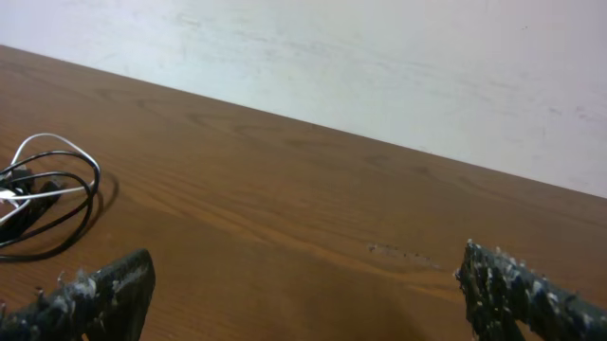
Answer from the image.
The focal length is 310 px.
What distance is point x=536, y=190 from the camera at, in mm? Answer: 517 millimetres.
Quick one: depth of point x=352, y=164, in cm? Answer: 49.4 centimetres.
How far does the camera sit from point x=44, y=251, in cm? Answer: 27.5 centimetres.
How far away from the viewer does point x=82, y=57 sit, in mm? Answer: 673 millimetres.
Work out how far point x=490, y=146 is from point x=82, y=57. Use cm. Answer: 85.0 centimetres.
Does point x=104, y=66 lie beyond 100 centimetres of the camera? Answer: No.
